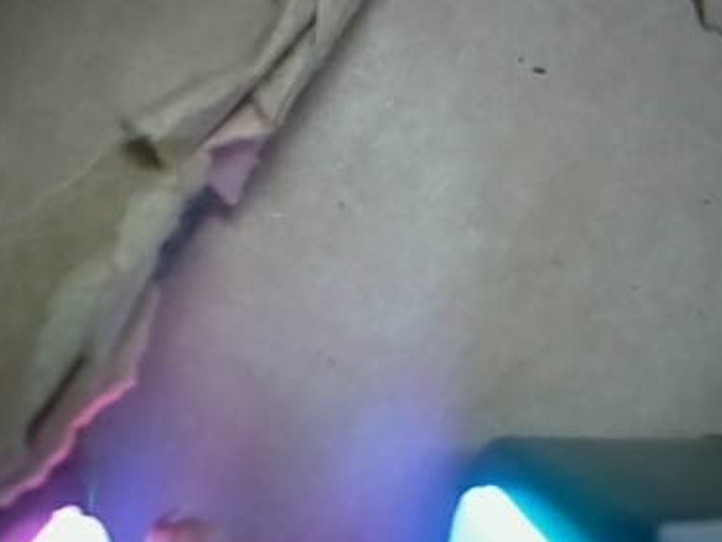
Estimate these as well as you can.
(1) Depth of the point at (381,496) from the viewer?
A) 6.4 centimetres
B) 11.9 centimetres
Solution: A)
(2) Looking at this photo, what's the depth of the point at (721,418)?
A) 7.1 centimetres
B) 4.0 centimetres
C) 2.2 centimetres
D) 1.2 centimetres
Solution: A)
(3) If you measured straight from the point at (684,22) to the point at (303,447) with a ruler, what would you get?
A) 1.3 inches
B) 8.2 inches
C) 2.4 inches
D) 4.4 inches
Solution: C)
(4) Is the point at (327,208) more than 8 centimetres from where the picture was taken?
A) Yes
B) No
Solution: B)
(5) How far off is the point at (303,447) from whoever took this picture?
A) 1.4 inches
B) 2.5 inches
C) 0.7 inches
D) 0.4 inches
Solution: B)
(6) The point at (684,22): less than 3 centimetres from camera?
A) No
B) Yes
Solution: A)
